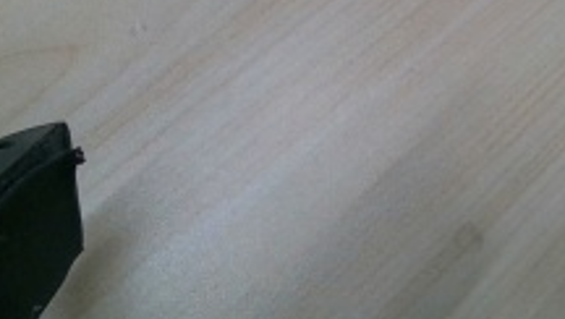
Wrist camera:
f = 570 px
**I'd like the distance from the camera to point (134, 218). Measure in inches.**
4.5 in

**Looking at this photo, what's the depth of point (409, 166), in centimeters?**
12.4 cm

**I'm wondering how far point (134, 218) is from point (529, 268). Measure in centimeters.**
8.1 cm

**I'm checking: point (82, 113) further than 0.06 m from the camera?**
yes

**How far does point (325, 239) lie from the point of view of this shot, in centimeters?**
11.7 cm

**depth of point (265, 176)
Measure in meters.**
0.120 m

